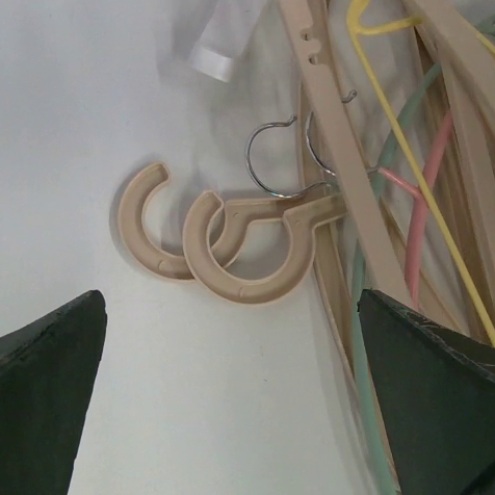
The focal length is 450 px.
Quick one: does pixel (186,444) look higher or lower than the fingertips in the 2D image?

Lower.

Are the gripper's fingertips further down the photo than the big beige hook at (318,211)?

Yes.

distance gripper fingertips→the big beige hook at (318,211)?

15.1 centimeters.

